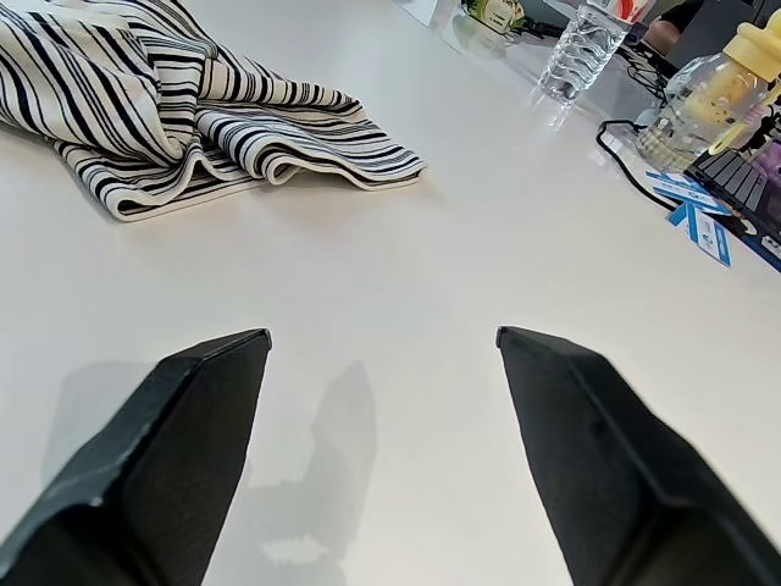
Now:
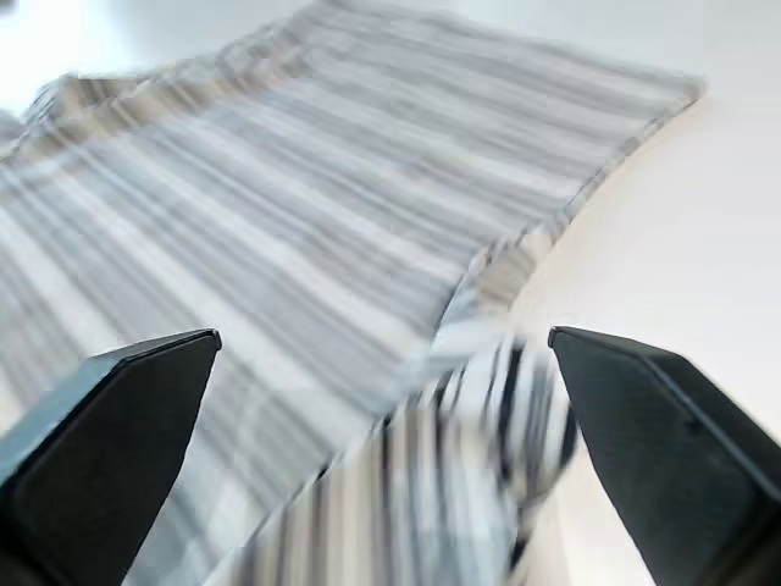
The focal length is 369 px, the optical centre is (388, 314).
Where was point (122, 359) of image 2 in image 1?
on the gripper
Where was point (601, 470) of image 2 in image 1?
on the gripper
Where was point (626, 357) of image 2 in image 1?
on the gripper
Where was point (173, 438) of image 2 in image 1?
on the gripper
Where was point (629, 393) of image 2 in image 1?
on the gripper
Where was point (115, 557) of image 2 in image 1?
on the gripper
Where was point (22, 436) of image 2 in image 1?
on the gripper
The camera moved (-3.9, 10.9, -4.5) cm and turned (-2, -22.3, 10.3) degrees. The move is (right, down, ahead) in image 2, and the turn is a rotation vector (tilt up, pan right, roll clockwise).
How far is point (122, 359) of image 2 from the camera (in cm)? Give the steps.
Same point in image 1: it moves with the camera, so can't triangulate
Depth by eye ~ 6.7 cm
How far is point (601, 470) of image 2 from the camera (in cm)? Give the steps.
Same point in image 1: it moves with the camera, so can't triangulate
Depth by eye ~ 8.0 cm
